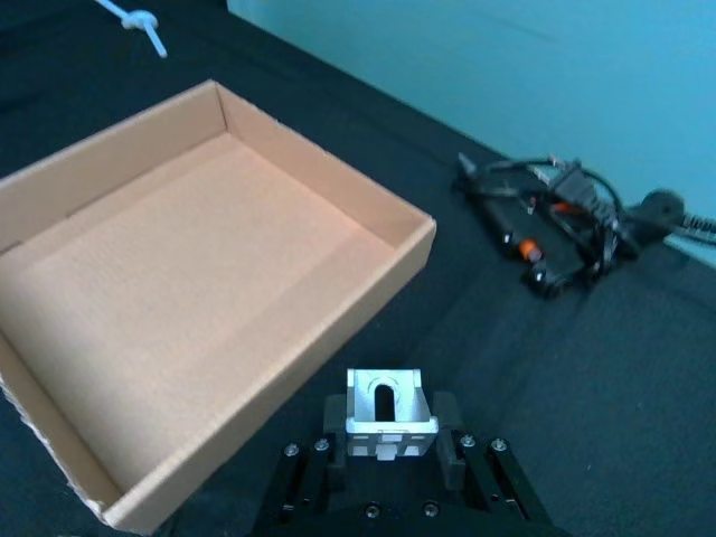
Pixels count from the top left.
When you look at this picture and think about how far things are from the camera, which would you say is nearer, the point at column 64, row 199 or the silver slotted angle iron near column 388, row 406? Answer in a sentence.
Between the point at column 64, row 199 and the silver slotted angle iron near column 388, row 406, the one closer to the camera is the silver slotted angle iron near column 388, row 406.

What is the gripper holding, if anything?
A silver metal bracket with a slot

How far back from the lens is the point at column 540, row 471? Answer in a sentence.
Measured from the camera, the point at column 540, row 471 is 212mm away.

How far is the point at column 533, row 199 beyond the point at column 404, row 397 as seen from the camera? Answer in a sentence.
The additional distance from the camera to the point at column 533, row 199, beyond the point at column 404, row 397, is 115mm.

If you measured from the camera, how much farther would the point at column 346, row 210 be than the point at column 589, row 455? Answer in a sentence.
Depth-wise, the point at column 346, row 210 exceeds the point at column 589, row 455 by 85mm.

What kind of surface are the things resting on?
They are on a surface covered with dark cloth, beside a light blue wall or panel.

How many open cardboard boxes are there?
One

